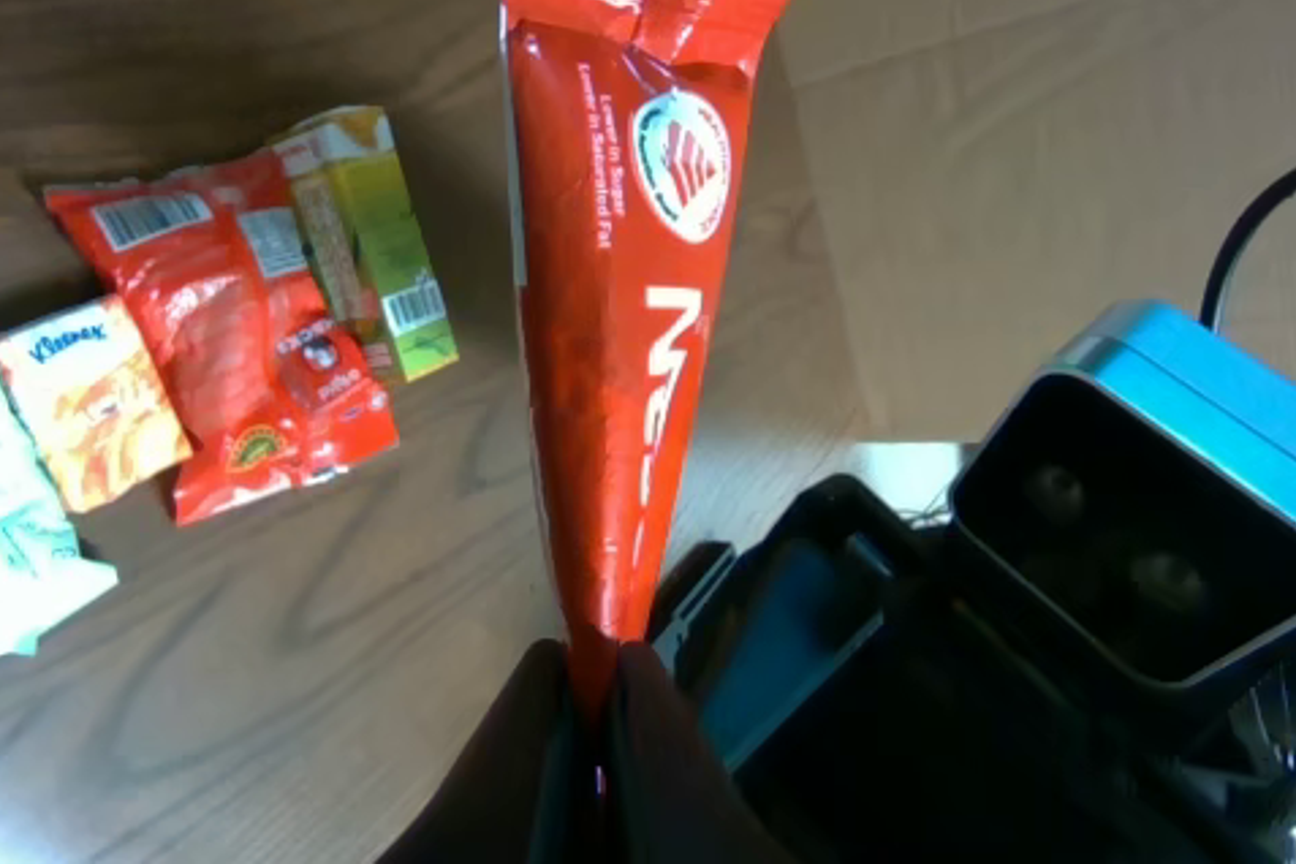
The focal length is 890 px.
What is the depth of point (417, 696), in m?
0.498
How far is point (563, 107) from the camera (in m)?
0.093
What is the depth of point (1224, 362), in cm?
11.9
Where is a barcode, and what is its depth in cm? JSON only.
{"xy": [134, 221], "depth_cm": 36.6}
